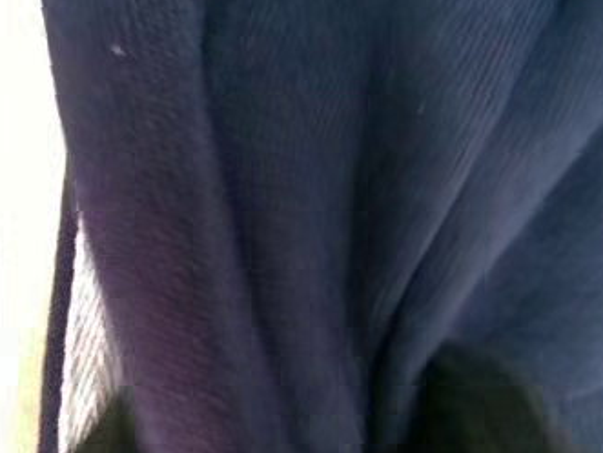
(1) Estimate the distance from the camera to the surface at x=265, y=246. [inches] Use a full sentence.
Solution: From the lens, the surface at x=265, y=246 is about 2.9 inches away.
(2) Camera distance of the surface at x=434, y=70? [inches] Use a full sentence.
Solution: The scene depth at the surface at x=434, y=70 is 3.2 inches.
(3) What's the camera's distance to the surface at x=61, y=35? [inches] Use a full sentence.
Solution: The camera's distance to the surface at x=61, y=35 comes out to 2.6 inches.
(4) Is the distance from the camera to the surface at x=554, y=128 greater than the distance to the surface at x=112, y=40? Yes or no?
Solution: Yes.
